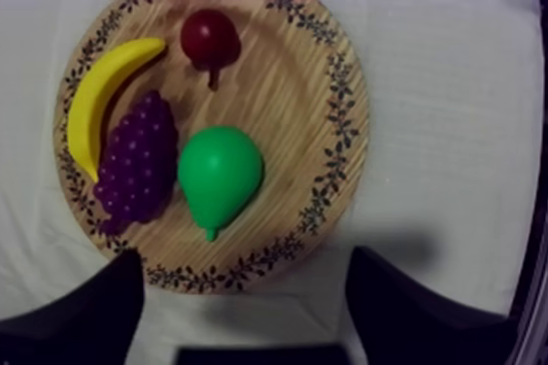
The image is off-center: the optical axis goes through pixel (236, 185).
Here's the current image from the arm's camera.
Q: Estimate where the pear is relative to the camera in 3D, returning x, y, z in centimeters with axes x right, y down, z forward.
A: (-1.1, -1.9, 28.6)
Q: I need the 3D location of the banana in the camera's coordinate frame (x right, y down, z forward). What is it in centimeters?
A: (-10.7, -12.0, 33.6)
